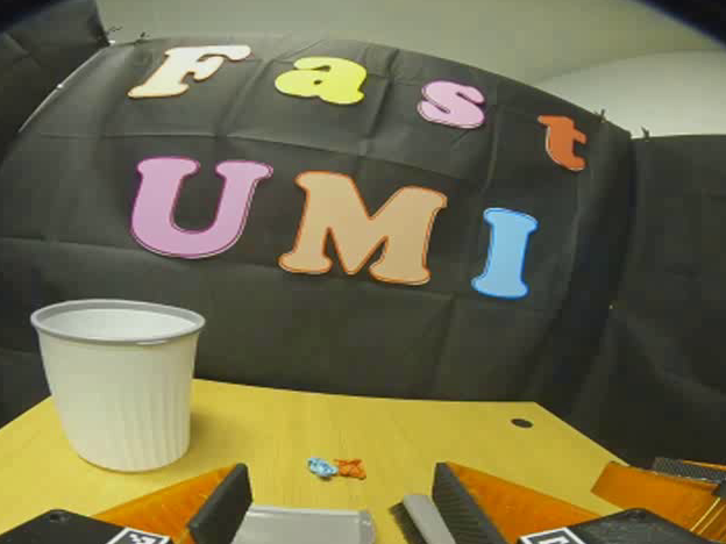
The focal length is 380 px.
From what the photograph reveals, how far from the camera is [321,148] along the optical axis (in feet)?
2.46

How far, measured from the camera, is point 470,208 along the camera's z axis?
0.81 meters

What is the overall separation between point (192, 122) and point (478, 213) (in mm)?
679

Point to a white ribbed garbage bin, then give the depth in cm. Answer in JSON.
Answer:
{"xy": [121, 384], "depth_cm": 31.8}

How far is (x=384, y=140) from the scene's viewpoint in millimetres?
778

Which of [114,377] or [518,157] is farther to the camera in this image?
[518,157]

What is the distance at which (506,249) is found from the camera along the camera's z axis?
81.8 centimetres

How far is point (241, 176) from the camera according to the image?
717mm

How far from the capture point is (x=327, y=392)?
2.456ft

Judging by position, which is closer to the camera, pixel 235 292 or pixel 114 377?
pixel 114 377

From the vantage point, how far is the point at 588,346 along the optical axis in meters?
0.84

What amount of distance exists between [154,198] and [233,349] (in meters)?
0.40

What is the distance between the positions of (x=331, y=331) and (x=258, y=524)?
1.599 ft

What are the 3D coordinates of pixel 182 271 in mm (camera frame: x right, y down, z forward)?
(-366, -11, 694)

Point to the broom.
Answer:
[424,522]

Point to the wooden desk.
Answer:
(418, 424)

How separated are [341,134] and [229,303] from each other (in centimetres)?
46.9

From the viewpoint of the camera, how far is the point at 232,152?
71.9cm

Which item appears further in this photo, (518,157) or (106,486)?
(518,157)

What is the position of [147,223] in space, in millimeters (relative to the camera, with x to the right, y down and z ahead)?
(-443, -129, 677)
